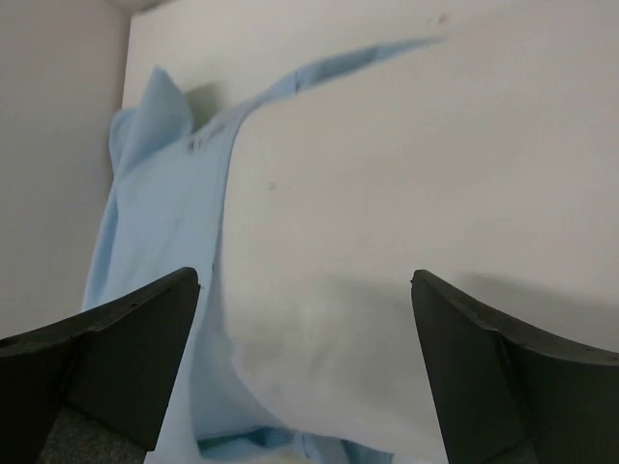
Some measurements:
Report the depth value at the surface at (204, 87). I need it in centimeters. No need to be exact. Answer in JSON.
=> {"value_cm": 58}
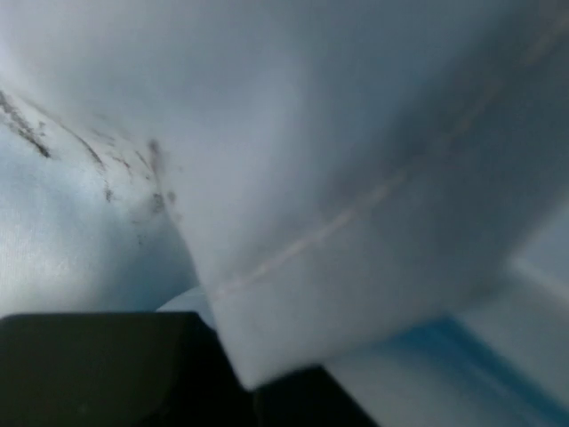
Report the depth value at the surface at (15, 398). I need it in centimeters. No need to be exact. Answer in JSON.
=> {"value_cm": 3}
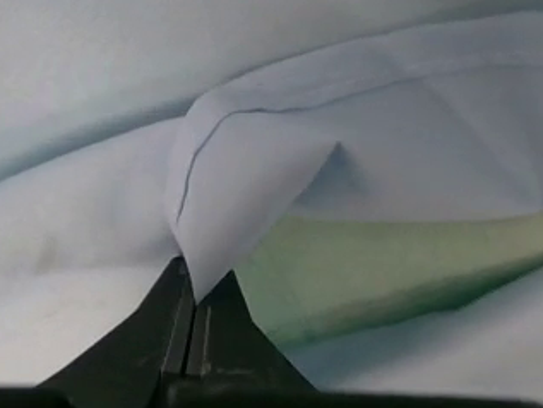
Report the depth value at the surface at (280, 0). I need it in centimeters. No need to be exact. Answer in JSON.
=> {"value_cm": 12}
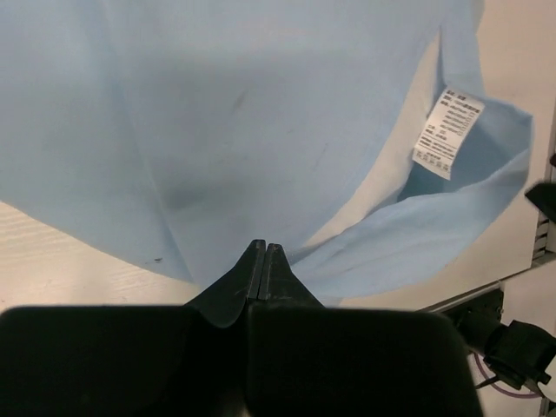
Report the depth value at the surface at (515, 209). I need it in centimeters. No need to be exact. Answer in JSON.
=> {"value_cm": 59}
